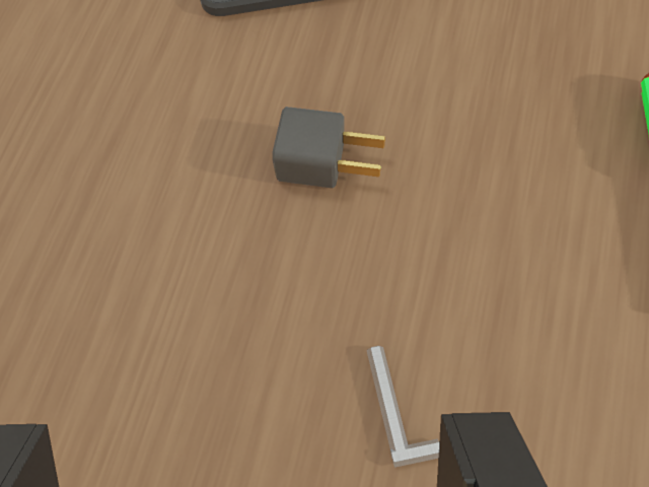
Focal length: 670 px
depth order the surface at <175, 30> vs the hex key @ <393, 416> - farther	surface at <175, 30>
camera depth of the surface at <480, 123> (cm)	27
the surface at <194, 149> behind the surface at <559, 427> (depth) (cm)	5
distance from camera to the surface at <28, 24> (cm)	30
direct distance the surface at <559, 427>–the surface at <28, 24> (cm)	28
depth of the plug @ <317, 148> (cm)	24
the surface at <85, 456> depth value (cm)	22
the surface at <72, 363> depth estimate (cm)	24
